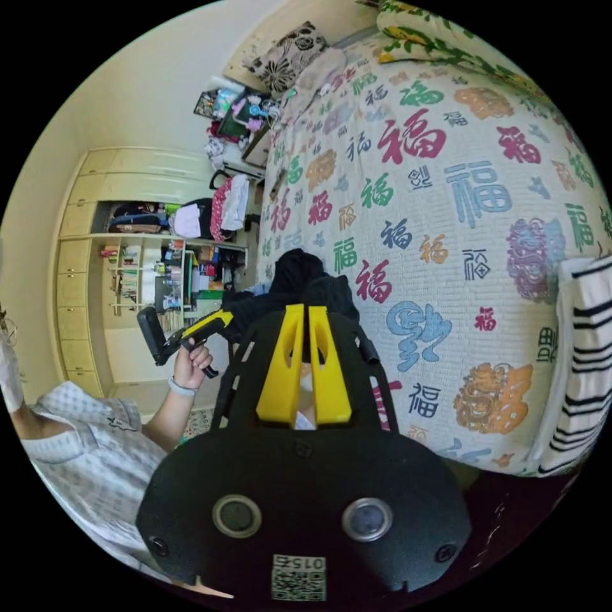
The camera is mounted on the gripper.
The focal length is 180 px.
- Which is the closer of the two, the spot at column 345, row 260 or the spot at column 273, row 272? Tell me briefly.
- Going with the spot at column 345, row 260.
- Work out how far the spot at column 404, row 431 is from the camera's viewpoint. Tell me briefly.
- Depth: 320mm.
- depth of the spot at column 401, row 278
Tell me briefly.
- Close to 352mm.
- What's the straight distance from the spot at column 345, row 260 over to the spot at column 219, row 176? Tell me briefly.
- My estimate is 1536mm.
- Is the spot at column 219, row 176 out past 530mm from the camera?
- Yep
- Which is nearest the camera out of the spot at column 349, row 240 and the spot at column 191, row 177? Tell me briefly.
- Closer: the spot at column 349, row 240
